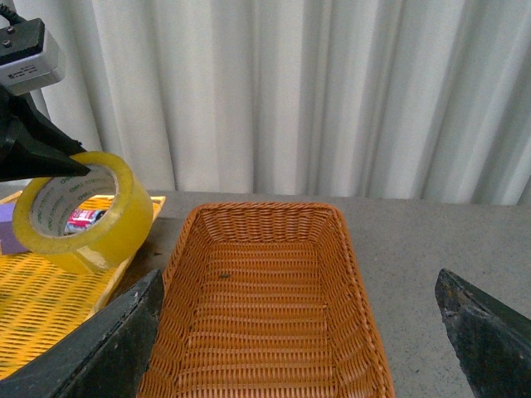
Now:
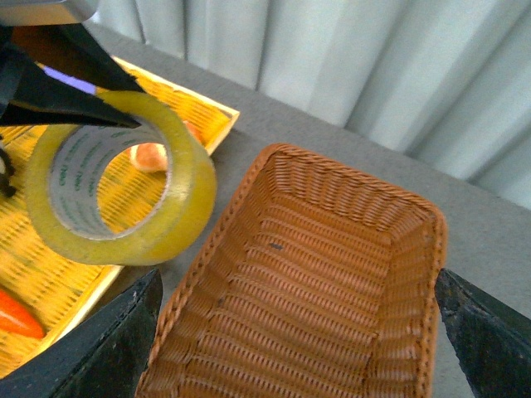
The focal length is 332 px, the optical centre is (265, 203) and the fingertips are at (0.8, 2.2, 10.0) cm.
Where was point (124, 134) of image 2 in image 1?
[78, 188]
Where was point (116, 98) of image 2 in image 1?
[75, 155]
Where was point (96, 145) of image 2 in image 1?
[59, 199]
